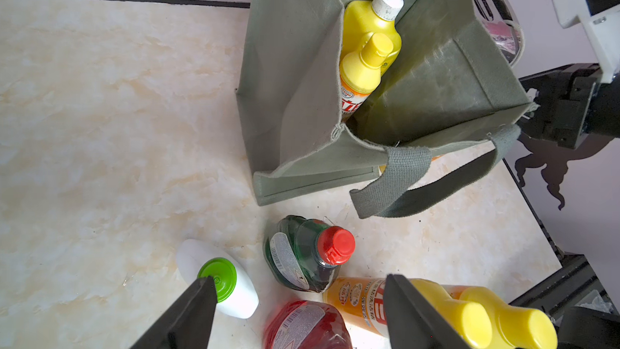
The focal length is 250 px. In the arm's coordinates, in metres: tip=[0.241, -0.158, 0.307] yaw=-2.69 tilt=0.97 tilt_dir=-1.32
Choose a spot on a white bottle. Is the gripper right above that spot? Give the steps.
White bottle: at (230, 277)
Where the gripper would land: (252, 289)
Gap right in the image ≈ -0.022 m
Gap up in the image ≈ 0.006 m
Image right, in the arm's axes = (cos(yaw), sin(yaw)) = (cos(-2.69), sin(-2.69)) = (-0.900, -0.436)
Image up, in the arm's axes = (-sin(yaw), cos(yaw)) = (0.436, -0.900)
Move = gap right × image right + gap up × image up = -0.022 × (-0.900, -0.436) + 0.006 × (0.436, -0.900) = (0.022, 0.004) m
Target = tip + move = (0.241, -0.158) + (0.022, 0.004) = (0.263, -0.154) m
Length of the move = √(0.022² + 0.004²) = 0.022 m
Lined up (within 0.02 m)? 0.022 ≥ 0.02, so no
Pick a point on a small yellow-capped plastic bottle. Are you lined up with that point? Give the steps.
Small yellow-capped plastic bottle: at (523, 328)
Where the gripper would land: (252, 289)
Gap right in the image ≈ 0.206 m
Gap up in the image ≈ -0.027 m
Image right, in the arm's axes = (cos(yaw), sin(yaw)) = (cos(-2.69), sin(-2.69)) = (-0.900, -0.436)
Image up, in the arm's axes = (-sin(yaw), cos(yaw)) = (0.436, -0.900)
Move = gap right × image right + gap up × image up = 0.206 × (-0.900, -0.436) + (-0.027) × (0.436, -0.900) = (-0.197, -0.066) m
Target = tip + move = (0.241, -0.158) + (-0.197, -0.066) = (0.044, -0.224) m
Length of the move = √((-0.197)² + (-0.066)²) = 0.208 m
Lined up (within 0.02 m)? 0.208 ≥ 0.02, so no
